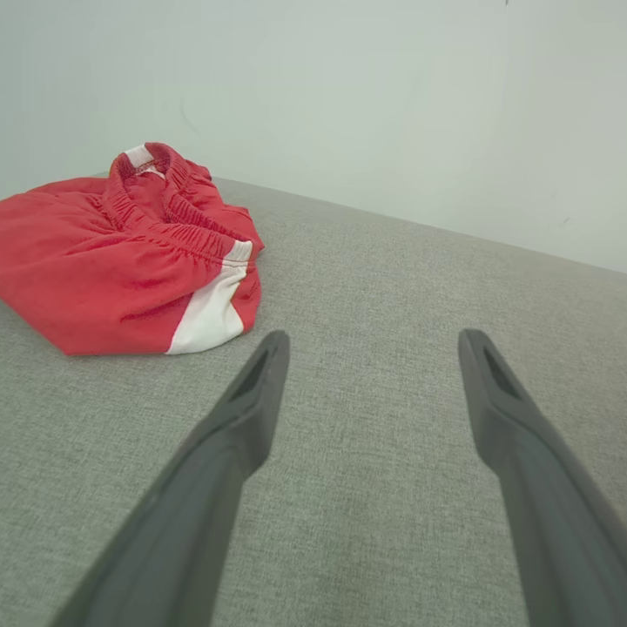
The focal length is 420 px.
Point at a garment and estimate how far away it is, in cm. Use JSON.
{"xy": [114, 255], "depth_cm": 22.0}
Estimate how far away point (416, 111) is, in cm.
56.5
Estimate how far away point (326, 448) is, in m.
0.204
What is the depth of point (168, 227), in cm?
24.6
